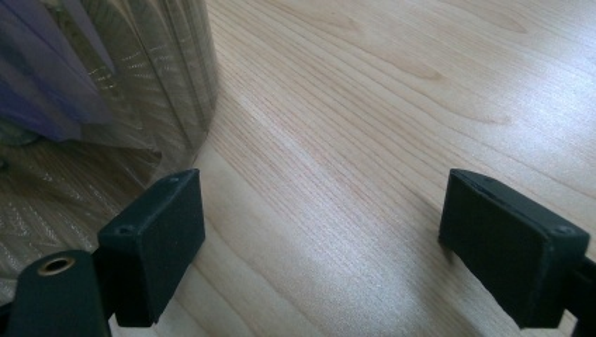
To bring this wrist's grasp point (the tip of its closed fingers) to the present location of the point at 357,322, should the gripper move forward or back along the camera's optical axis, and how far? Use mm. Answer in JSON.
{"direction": "back", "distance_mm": 23}

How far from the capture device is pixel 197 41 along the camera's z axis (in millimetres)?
96

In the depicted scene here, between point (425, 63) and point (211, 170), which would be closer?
point (211, 170)

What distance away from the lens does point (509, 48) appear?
0.471 feet

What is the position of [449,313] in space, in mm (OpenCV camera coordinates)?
(45, 43, 90)

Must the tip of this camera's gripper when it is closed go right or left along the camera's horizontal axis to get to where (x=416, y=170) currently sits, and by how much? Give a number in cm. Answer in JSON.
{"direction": "right", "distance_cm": 3.5}

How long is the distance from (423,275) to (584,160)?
0.080 metres

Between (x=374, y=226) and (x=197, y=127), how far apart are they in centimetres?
7.2

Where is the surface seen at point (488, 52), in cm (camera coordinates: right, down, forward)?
(9.0, -5.4, 14.2)

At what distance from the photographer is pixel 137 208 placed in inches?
2.62

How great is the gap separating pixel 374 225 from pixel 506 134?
6.8 cm

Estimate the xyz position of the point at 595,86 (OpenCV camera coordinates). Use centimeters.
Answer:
(12.9, -3.5, 13.2)

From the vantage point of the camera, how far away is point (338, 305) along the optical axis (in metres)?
0.092

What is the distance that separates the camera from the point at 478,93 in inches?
5.12

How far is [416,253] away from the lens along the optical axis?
9.8cm

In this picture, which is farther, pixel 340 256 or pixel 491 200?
pixel 340 256

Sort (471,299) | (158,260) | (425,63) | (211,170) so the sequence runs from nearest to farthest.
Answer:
(158,260), (471,299), (211,170), (425,63)

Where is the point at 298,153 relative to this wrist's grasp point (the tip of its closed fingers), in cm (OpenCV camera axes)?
(-0.8, -1.2, 0.4)

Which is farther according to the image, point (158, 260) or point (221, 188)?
point (221, 188)

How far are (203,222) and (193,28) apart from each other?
0.060m

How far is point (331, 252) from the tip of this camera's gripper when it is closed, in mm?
25

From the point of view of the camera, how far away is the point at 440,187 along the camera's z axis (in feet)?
0.358

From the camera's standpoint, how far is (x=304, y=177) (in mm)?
112

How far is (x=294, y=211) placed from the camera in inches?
4.16

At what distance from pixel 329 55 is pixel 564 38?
0.115m

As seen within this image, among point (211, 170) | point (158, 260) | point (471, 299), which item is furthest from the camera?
point (211, 170)
